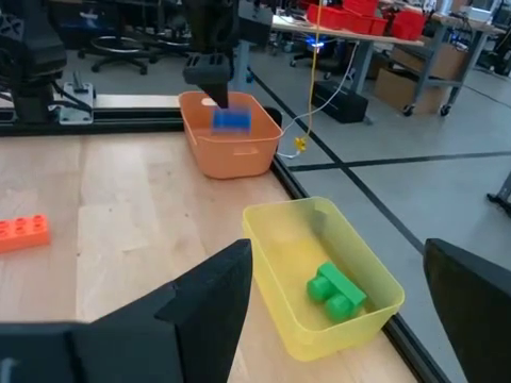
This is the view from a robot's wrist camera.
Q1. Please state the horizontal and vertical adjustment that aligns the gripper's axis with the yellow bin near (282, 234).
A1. left by 4.1 centimeters, down by 16.0 centimeters

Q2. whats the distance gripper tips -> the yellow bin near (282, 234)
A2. 36.2 centimeters

